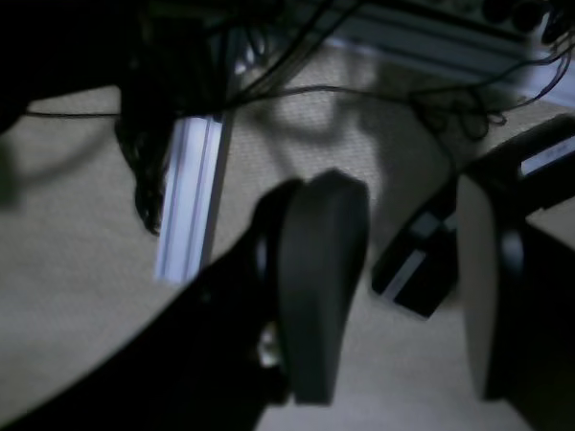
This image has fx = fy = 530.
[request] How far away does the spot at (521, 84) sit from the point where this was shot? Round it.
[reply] Approximately 0.74 m.
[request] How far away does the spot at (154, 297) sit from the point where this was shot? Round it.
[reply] Approximately 0.99 m.
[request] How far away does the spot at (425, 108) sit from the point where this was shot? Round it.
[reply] Approximately 0.82 m.
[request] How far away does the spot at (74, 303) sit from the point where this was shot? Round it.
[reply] Approximately 1.01 m.
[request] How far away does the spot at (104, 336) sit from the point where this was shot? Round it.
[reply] Approximately 1.03 m.
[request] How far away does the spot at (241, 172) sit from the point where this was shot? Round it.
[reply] Approximately 0.90 m.
